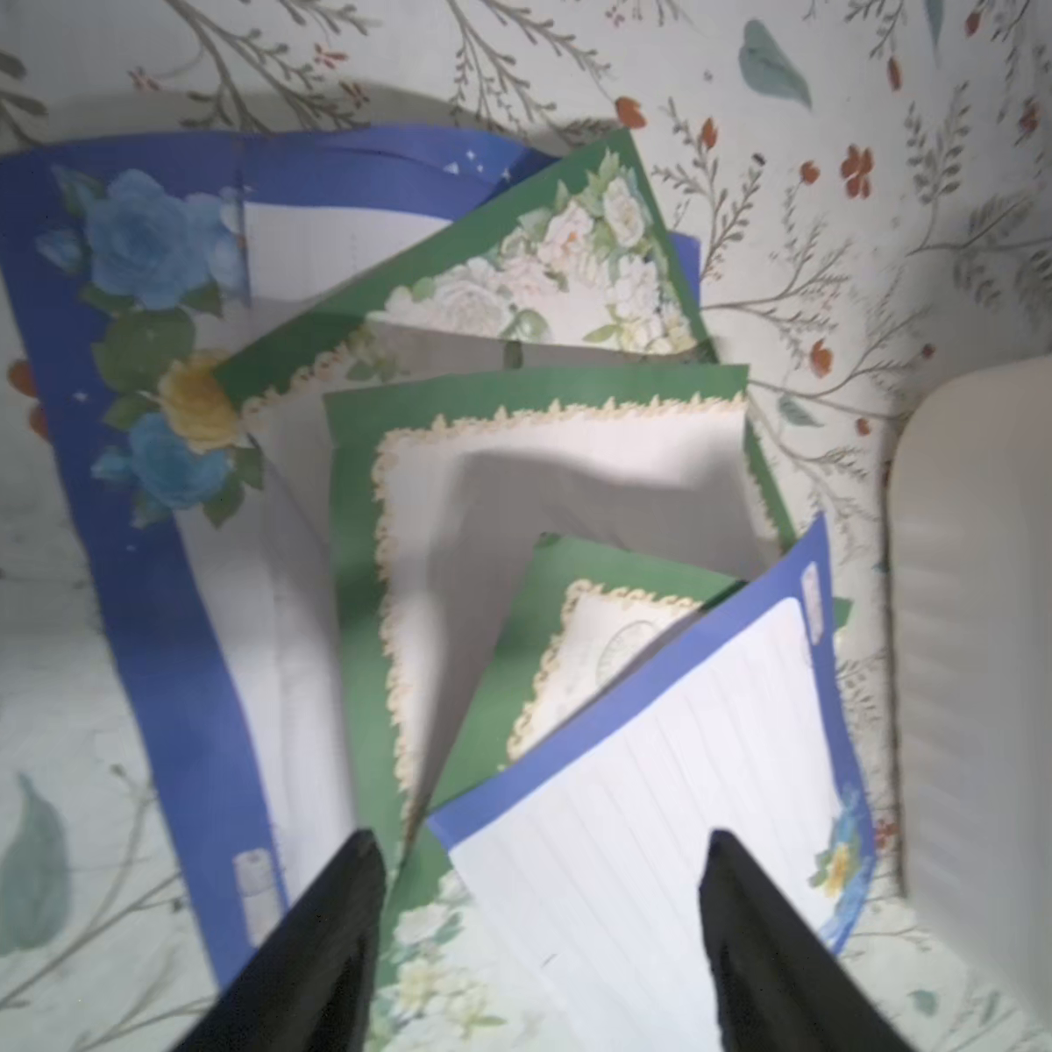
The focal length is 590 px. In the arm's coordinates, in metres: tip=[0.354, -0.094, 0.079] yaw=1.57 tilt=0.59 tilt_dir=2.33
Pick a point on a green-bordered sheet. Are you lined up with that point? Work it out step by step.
Green-bordered sheet: at (600, 600)
Where the gripper would land: (460, 756)
Error right in the image ≈ 0.030 m
Error up in the image ≈ 0.031 m
Image right, in the arm's axes = (cos(yaw), sin(yaw)) = (cos(1.57), sin(1.57)) = (0.001, 1.000)
Image up, in the arm's axes = (-sin(yaw), cos(yaw)) = (-1.000, 0.001)
Move = error right × image right + error up × image up = 0.030 × (0.001, 1.000) + 0.031 × (-1.000, 0.001) = (-0.031, 0.030) m
Goal = tip + move = (0.354, -0.094) + (-0.031, 0.030) = (0.323, -0.064) m
Length of the move = √((-0.031)² + 0.030²) = 0.043 m
Lined up (within 0.02 m)? 0.043 ≥ 0.02, so no
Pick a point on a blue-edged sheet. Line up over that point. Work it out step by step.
Blue-edged sheet: at (711, 742)
Where the gripper would land: (460, 756)
Error right in the image ≈ 0.071 m
Error up in the image ≈ -0.010 m (measured parallel to the ground, though from here the point appears above the landing spot)
Image right, in the arm's axes = (cos(yaw), sin(yaw)) = (cos(1.57), sin(1.57)) = (0.001, 1.000)
Image up, in the arm's axes = (-sin(yaw), cos(yaw)) = (-1.000, 0.001)
Move = error right × image right + error up × image up = 0.071 × (0.001, 1.000) + (-0.010) × (-1.000, 0.001) = (0.010, 0.071) m
Goal = tip + move = (0.354, -0.094) + (0.010, 0.071) = (0.364, -0.023) m
Length of the move = √(0.010² + 0.071²) = 0.072 m
Lined up to begin with (within 0.02 m)? 0.072 ≥ 0.02, so no
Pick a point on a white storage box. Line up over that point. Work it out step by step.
White storage box: at (1027, 666)
Where the gripper would land: (460, 756)
Error right in the image ≈ 0.169 m
Error up in the image ≈ 0.003 m
Image right, in the arm's axes = (cos(yaw), sin(yaw)) = (cos(1.57), sin(1.57)) = (0.001, 1.000)
Image up, in the arm's axes = (-sin(yaw), cos(yaw)) = (-1.000, 0.001)
Move = error right × image right + error up × image up = 0.169 × (0.001, 1.000) + 0.003 × (-1.000, 0.001) = (-0.003, 0.169) m
Goal = tip + move = (0.354, -0.094) + (-0.003, 0.169) = (0.351, 0.075) m
Length of the move = √((-0.003)² + 0.169²) = 0.169 m
Lined up to begin with (within 0.02 m)? 0.169 ≥ 0.02, so no
